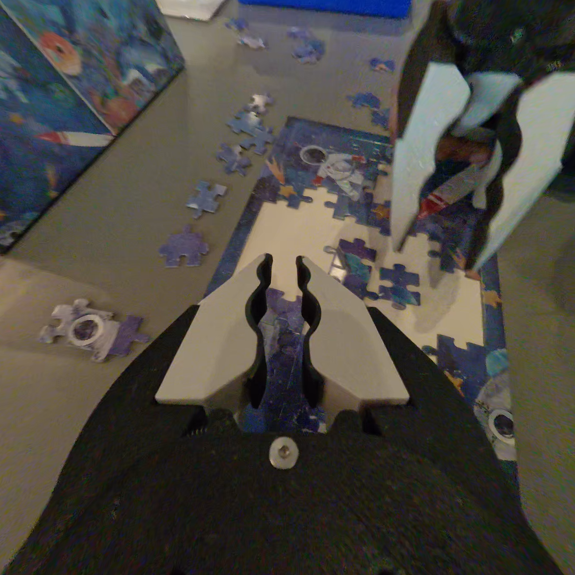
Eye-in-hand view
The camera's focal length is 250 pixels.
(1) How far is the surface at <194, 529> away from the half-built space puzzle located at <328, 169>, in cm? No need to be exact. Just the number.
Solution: 26
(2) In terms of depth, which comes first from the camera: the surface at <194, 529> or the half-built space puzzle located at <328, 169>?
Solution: surface at <194, 529>
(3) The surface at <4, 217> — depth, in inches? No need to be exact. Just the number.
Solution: 7
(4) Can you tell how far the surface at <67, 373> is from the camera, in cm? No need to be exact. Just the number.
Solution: 16
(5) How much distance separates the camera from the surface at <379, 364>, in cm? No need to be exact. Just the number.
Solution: 7
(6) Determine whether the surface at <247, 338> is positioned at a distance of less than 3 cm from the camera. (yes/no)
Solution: no
